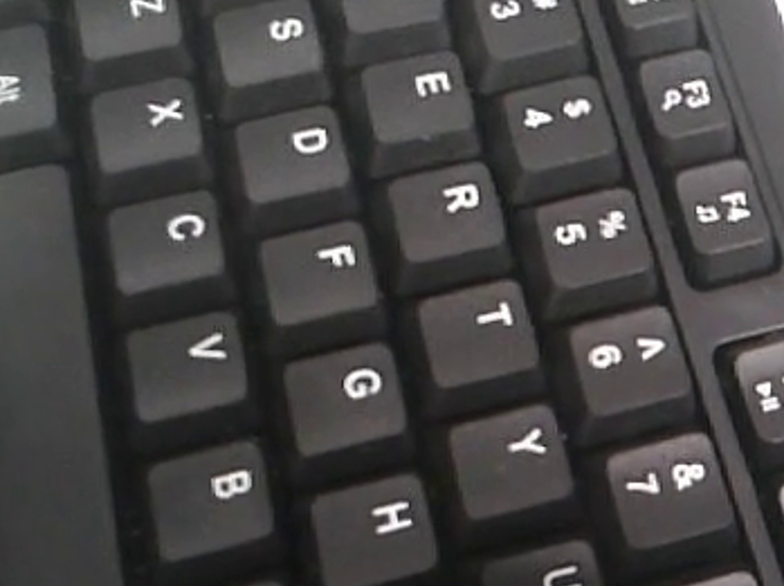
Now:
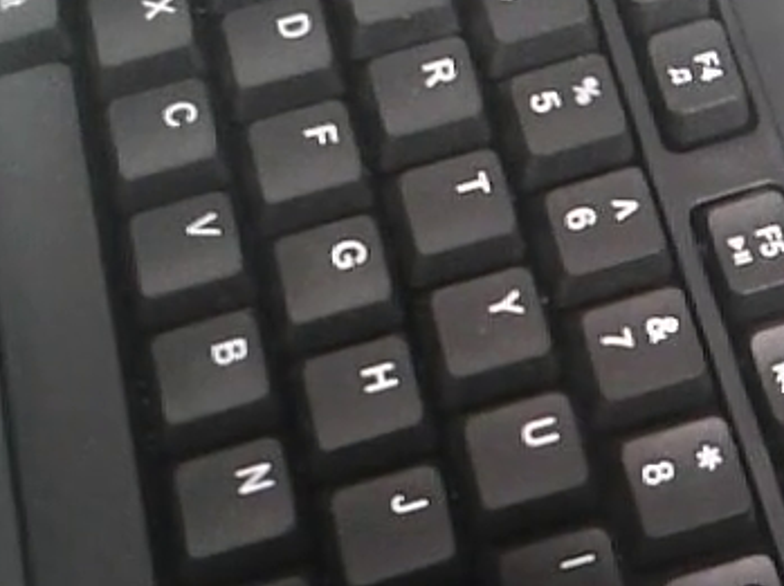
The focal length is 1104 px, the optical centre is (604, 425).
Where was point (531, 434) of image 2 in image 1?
[552, 583]
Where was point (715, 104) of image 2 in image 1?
[742, 245]
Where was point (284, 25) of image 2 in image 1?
[299, 140]
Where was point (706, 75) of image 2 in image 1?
[733, 215]
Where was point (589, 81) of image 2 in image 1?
[616, 215]
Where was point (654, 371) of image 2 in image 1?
[681, 520]
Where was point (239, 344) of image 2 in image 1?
[243, 476]
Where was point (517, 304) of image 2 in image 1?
[539, 444]
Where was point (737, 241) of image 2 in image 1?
[765, 387]
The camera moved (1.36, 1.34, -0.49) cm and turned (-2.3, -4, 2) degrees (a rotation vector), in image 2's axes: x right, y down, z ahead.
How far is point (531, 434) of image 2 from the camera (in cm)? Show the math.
Match in image 1: (552, 583)
Lens distortion: small
Without the rotation = (552, 583) rotated by (2.3, 4, -2) degrees = (634, 538)
Shift in y = 538 - 434 = 104 px
Pixels from centre = 538 - 425 = 113 px
Depth = (focal length * move down - pixels from centre * move ahead) / shift = (1104 * 1.34 - 113 * (-0.49)) / 104 = (1479.36 - (-55.37)) / 104 = 1534.73 / 104 = 14.8 cm
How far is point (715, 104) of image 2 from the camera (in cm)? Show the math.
Match in image 1: (742, 245)
Lens distortion: small
Without the rotation = (742, 245) rotated by (2.3, 4, -2) degrees = (815, 191)
Shift in x = 815 - 715 = 100 px
Pixels from centre = 815 - 604 = 211 px
Depth = (focal length * move right - pixels from centre * move ahead) / shift = (1104 * 1.36 - 211 * (-0.49)) / 100 = (1501.44 - (-103.39)) / 100 = 1604.83 / 100 = 16.0 cm
